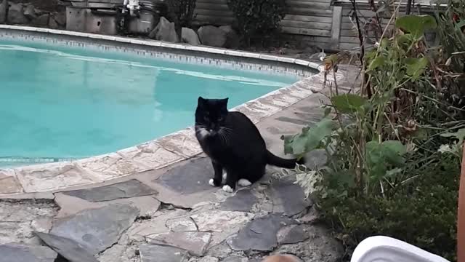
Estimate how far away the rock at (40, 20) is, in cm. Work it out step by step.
Edges: (32, 21), (49, 21)
Physical size: about 35.9 cm
Size in pixels = 49 - 32 = 17 px
Focal length: about 540 px
Distance = focal length * physical size / size in pixels = 540 * 35.9 / 17 = 1140.4 cm
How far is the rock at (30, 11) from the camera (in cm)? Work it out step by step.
Edges: (30, 3), (30, 20)
Physical size: about 33.9 cm
Size in pixels = 20 - 3 = 17 px
Distance = focal length * physical size / size in pixels = 540 * 33.9 / 17 = 1076.8 cm
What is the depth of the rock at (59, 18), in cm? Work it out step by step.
Edges: (62, 11), (62, 28)
Physical size: about 34.8 cm
Size in pixels = 28 - 11 = 17 px
Distance = focal length * physical size / size in pixels = 540 * 34.8 / 17 = 1105.4 cm
